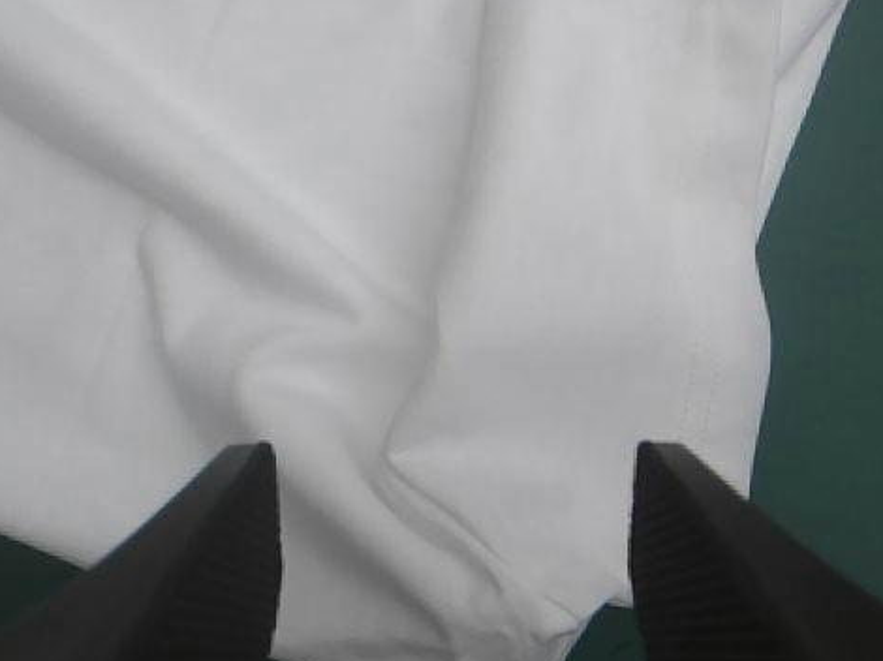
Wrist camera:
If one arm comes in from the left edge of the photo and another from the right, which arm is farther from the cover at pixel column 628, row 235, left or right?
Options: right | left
left
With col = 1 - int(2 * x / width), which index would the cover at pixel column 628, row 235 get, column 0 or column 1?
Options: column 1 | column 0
column 0
